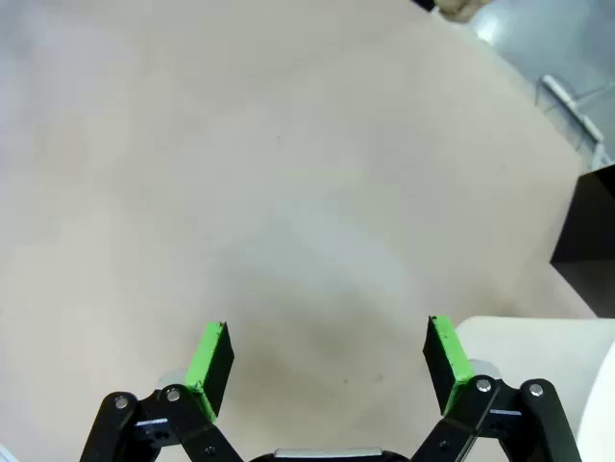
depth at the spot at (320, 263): 10 in
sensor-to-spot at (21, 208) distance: 9 in
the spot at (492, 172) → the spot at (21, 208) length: 16 in
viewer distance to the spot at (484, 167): 11 in
